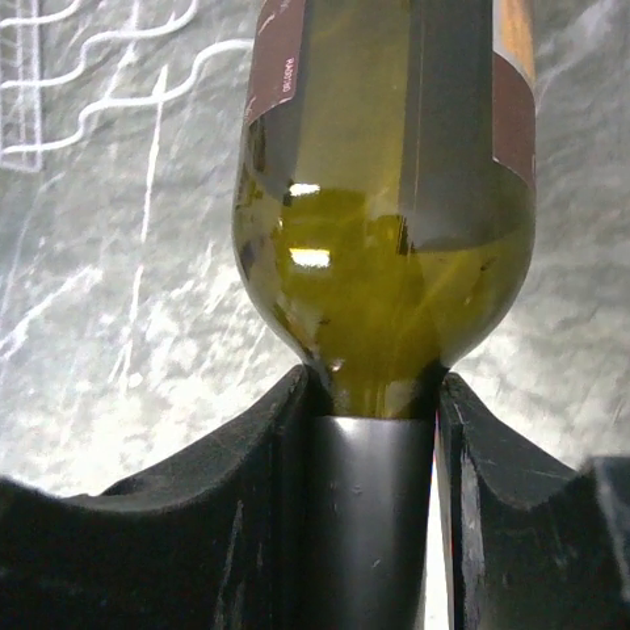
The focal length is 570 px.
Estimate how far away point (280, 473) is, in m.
0.099
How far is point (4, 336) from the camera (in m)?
0.384
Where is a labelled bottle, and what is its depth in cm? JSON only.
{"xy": [385, 197], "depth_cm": 10.9}
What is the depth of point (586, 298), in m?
0.202
